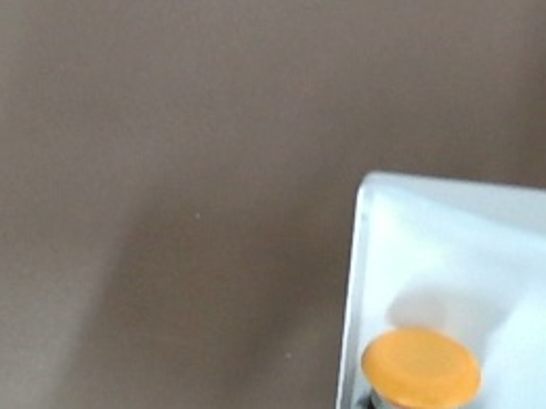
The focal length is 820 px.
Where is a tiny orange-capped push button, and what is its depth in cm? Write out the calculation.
Pixel: (414, 368)
Edge pixels: (364, 371), (479, 371)
Size in pixels = 479 − 364 = 115 px
True size ≈ 3.7 cm
Distance = focal length × true size ÷ size in pixels = 820 × 3.7 ÷ 115 = 26.4 cm
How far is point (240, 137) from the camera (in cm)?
48.1
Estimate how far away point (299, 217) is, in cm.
49.5
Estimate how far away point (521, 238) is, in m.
0.222
